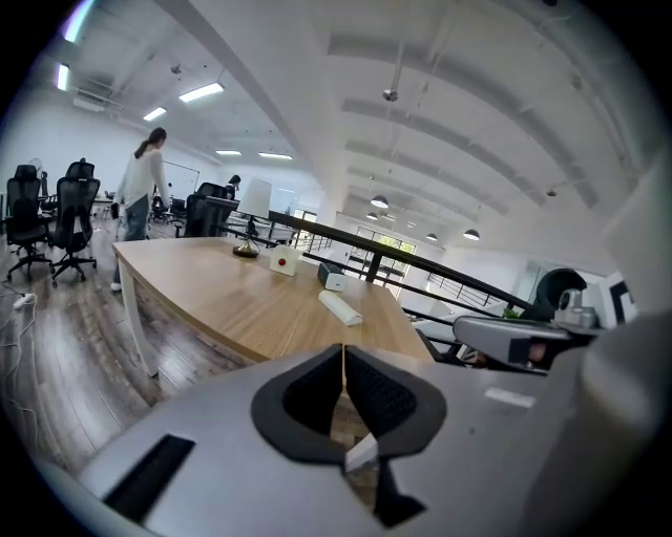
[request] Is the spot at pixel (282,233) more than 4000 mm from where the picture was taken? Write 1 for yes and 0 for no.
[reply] 0
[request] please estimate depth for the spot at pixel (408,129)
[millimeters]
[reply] 2579 mm or so.
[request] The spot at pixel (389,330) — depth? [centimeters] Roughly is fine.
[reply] Maybe 47 cm.
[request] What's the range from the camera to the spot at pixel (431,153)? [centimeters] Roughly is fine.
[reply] Approximately 304 cm.
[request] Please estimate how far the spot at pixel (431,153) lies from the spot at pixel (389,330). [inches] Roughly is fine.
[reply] 176 in or so.
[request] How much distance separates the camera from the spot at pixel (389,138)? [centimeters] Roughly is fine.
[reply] I'd say 311 cm.
